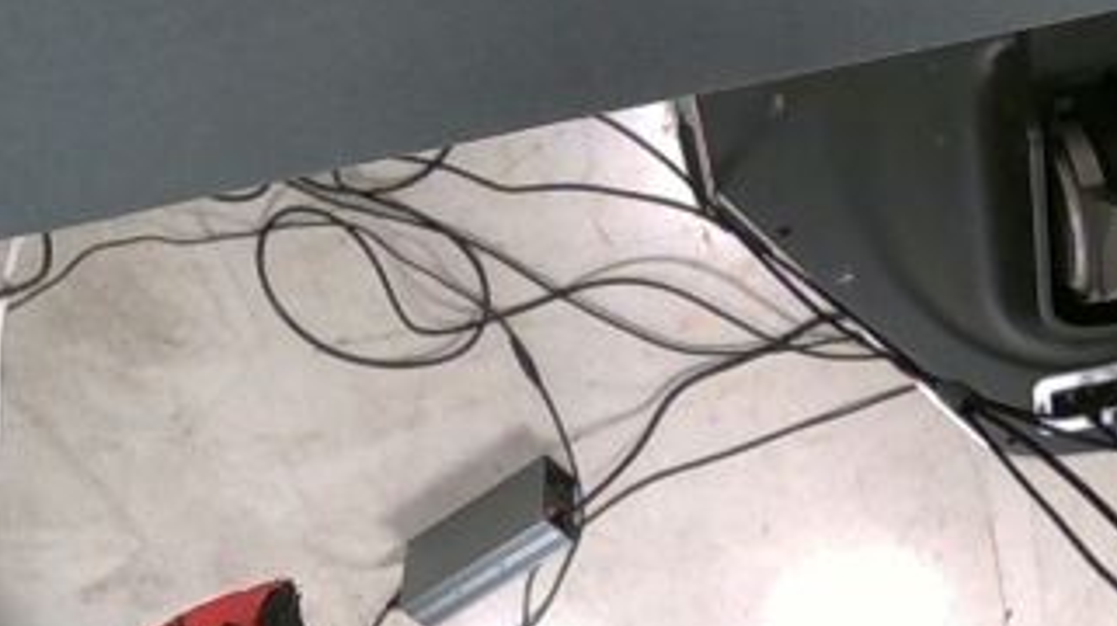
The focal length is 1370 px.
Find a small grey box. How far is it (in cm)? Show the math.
Pixel: (520, 523)
Edges: (399, 598), (573, 489)
Size in pixels = √((573 - 399)² + (598 - 489)²) = 205 px
Physical size ≈ 24.1 cm
Depth = focal length · physical size / size in pixels = 1370 · 24.1 / 205 = 161.1 cm
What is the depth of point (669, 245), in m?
1.401
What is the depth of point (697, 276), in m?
1.426
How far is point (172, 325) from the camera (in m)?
1.411
